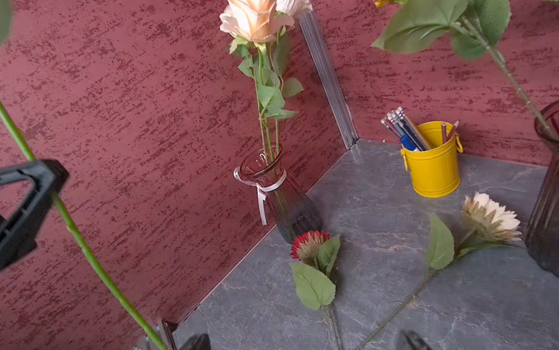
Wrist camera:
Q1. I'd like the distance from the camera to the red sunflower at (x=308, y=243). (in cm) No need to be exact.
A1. 54 centimetres or so.

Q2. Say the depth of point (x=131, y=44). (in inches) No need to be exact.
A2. It's about 22 inches away.

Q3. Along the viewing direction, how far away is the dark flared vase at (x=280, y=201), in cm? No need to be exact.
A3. Looks like 58 centimetres.

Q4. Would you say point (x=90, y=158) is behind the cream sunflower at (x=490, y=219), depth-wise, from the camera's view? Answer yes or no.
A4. Yes

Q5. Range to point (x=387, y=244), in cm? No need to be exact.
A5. It's about 52 centimetres away.

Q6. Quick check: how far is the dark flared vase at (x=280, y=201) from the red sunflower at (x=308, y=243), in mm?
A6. Roughly 101 millimetres.

